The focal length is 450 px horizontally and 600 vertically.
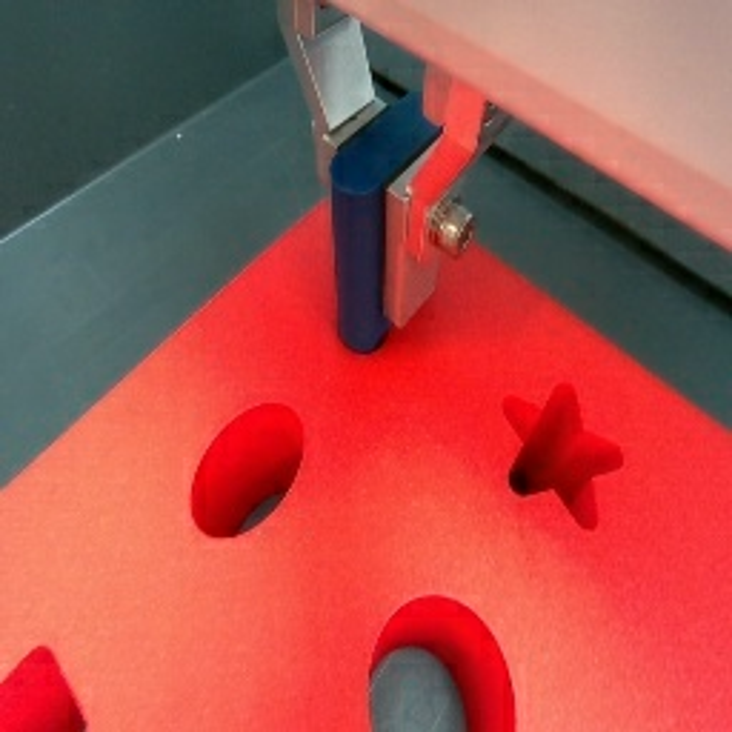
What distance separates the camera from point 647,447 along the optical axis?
0.138m

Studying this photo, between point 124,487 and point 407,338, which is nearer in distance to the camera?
point 124,487

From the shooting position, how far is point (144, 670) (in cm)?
10.7

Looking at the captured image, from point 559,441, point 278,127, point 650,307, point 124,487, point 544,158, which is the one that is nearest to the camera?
point 124,487

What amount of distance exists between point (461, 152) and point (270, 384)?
0.265 ft

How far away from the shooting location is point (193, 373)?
5.75 inches

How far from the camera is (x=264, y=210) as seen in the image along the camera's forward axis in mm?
256

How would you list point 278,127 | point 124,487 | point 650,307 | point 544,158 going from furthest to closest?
1. point 278,127
2. point 544,158
3. point 650,307
4. point 124,487

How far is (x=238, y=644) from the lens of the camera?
110 mm

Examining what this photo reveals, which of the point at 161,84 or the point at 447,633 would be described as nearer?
the point at 447,633

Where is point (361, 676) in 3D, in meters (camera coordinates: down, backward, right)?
(0.057, -0.108, 0.001)

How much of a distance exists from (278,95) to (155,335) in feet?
0.551

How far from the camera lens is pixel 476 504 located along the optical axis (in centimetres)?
12.9

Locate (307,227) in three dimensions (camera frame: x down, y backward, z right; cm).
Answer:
(-4.2, -18.0, -2.0)

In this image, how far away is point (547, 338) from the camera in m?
0.157

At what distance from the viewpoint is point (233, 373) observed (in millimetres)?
146

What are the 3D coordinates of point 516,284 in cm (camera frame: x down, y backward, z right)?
(-2.3, -16.9, 6.0)

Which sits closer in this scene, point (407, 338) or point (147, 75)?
point (407, 338)

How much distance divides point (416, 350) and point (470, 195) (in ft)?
0.473

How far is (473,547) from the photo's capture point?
123 millimetres

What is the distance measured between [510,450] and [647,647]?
5.0 centimetres

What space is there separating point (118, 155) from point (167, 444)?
0.195 meters

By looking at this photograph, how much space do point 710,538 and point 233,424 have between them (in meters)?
0.142
